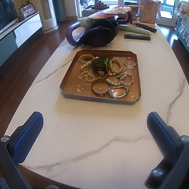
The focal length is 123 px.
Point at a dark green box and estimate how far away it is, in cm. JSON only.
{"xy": [100, 65], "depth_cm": 42.8}
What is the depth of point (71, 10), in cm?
201.3
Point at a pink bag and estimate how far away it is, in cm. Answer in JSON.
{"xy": [149, 10], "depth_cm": 73.8}
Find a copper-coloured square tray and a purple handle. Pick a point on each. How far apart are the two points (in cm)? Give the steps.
Copper-coloured square tray: at (70, 83), depth ≈ 41.3 cm
Purple handle: at (69, 33), depth ≈ 52.1 cm
Offset across the image ≈ 22.0 cm
Depth offset = 52.1 - 41.3 = 10.8 cm
Straight-line distance = sqrt(offset across the image^2 + depth offset^2) = sqrt(22.0^2 + 10.8^2) = 24.5 cm
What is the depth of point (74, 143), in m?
0.267
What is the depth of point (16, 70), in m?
1.166
